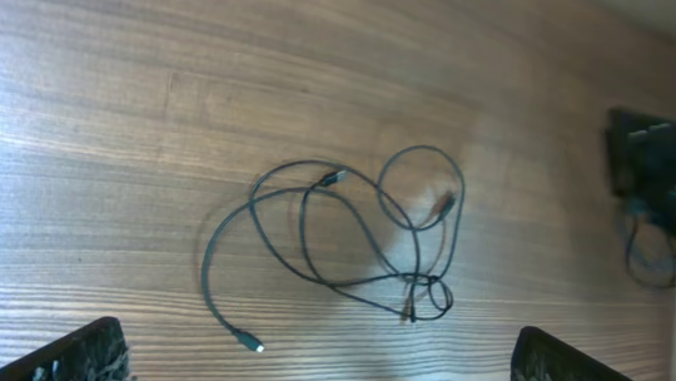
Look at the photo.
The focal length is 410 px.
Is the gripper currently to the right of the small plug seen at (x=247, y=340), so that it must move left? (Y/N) Y.
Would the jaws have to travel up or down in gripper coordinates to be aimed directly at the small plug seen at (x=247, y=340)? Down.
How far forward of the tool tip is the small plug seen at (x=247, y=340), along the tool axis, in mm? Around 256 mm.
